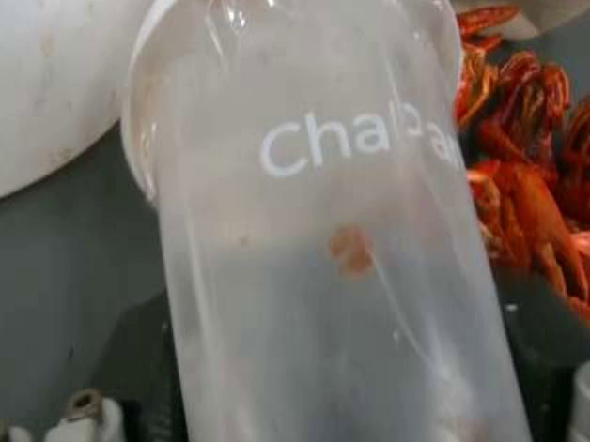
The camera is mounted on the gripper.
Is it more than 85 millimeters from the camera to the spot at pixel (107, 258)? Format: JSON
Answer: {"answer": true}
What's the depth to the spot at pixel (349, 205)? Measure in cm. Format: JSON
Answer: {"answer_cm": 7.9}
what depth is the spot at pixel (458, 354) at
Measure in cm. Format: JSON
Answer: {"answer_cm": 7.6}
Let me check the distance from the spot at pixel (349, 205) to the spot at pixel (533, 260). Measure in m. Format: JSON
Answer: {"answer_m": 0.101}
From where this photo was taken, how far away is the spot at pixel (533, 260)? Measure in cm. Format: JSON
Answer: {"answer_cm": 15.1}
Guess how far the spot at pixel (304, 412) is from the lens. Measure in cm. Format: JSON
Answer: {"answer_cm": 7.3}
